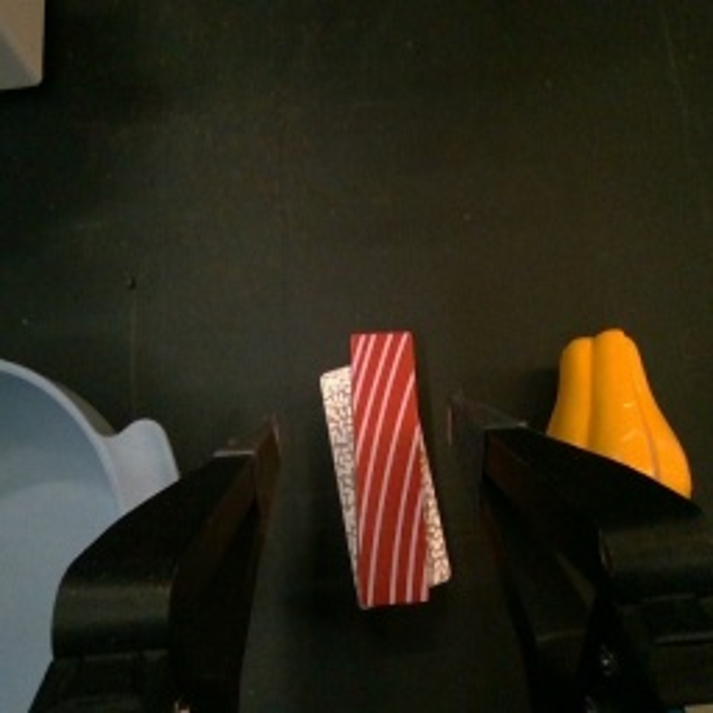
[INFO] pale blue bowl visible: true
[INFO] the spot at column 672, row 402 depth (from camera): 17.1 centimetres
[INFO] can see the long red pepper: false
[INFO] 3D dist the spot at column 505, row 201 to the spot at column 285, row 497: 12.8 centimetres
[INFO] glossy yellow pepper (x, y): column 614, row 410
